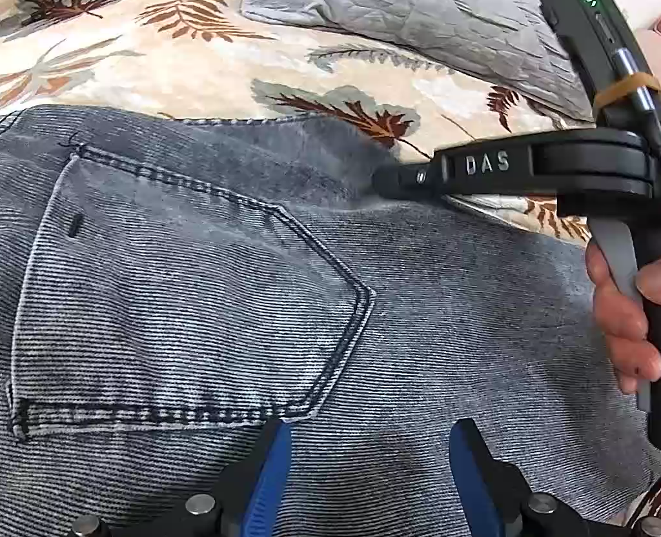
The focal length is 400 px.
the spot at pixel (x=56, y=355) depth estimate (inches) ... 3.6
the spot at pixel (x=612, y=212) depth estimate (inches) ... 4.4
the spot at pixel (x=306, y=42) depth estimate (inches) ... 15.2
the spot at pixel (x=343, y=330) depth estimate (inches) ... 6.0
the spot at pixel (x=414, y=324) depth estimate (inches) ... 6.6
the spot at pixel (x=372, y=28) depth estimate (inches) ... 17.1
